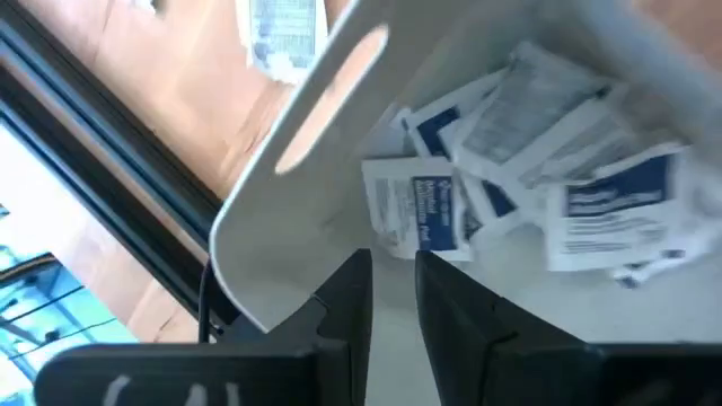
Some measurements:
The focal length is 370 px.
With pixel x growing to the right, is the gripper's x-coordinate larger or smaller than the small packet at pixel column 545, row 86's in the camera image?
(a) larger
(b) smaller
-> (b)
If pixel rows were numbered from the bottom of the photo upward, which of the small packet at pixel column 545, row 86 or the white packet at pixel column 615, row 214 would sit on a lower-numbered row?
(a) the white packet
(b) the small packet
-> (a)
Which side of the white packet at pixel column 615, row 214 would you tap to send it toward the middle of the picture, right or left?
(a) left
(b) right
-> (b)
